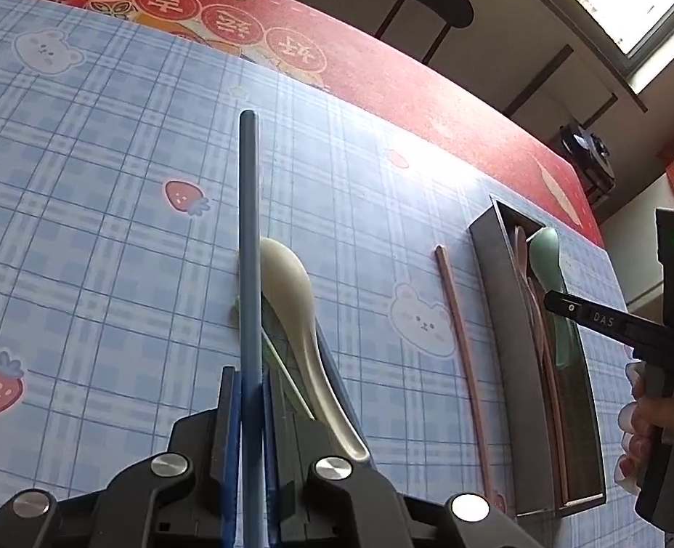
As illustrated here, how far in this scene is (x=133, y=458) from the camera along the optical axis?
0.582 feet

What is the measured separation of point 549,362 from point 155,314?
35.3 centimetres

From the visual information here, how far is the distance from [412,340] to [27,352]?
0.790 ft

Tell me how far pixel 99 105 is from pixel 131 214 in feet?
0.31

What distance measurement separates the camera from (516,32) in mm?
1240

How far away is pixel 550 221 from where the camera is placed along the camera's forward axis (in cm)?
57.1

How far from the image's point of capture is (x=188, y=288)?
0.775 feet

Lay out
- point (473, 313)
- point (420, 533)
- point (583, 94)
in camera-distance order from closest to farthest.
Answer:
point (420, 533), point (473, 313), point (583, 94)

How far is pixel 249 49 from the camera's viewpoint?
15.40 inches

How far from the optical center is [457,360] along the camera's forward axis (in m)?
0.33

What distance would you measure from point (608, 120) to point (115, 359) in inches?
76.78

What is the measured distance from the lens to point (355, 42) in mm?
522

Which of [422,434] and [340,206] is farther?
[340,206]

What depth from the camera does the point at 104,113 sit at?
261mm

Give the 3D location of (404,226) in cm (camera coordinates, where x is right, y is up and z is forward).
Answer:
(5.6, 3.9, 37.0)

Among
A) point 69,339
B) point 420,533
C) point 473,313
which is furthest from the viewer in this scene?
point 473,313

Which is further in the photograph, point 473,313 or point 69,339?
point 473,313

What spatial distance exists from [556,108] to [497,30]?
44.0 cm

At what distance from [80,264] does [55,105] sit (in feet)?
0.41

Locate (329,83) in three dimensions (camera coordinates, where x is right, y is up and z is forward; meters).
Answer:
(-0.002, 0.194, 0.430)

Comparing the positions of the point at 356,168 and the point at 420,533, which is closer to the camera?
the point at 420,533

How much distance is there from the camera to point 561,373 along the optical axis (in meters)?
0.38

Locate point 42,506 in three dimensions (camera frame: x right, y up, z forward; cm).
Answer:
(-4.7, -4.1, 5.6)
